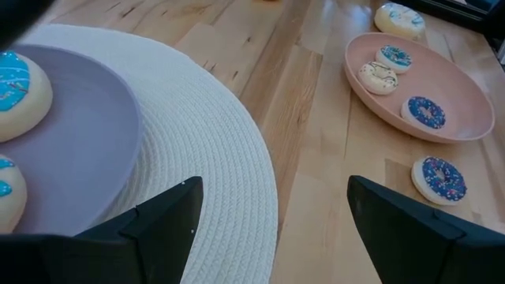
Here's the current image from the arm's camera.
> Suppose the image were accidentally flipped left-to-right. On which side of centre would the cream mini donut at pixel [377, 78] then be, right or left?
left
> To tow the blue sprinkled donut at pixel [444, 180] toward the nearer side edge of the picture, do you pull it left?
no
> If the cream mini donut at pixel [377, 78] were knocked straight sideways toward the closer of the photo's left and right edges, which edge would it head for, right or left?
right
